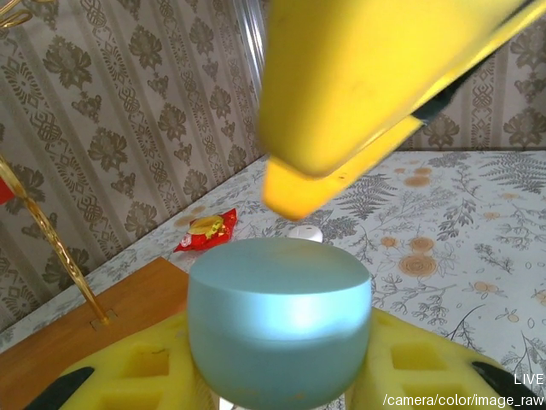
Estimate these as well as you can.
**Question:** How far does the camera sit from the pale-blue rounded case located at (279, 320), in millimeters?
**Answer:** 53 millimetres

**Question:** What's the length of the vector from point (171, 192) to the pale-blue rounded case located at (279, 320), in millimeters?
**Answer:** 635 millimetres

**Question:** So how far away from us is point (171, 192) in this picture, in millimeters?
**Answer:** 652 millimetres

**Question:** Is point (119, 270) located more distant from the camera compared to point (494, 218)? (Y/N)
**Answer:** Y

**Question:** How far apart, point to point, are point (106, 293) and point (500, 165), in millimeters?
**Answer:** 616 millimetres

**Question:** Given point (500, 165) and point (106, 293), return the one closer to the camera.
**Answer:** point (106, 293)

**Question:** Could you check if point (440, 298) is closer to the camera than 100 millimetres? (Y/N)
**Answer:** N

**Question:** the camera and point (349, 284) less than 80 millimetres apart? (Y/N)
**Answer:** Y

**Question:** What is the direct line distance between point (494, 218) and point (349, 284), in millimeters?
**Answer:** 442 millimetres

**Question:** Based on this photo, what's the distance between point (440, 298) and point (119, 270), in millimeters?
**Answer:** 441 millimetres

